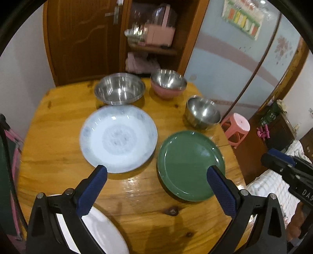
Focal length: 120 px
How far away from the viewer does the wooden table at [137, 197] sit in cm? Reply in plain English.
It's roughly 22 cm from the lens.
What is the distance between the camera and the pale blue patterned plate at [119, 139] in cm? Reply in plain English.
28 cm, roughly.
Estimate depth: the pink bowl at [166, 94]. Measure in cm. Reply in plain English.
Approximately 35 cm.
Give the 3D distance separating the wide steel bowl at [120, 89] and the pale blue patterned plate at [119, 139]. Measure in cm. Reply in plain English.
Best guess: 18 cm.
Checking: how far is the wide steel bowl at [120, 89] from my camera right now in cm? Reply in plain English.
Maybe 36 cm.
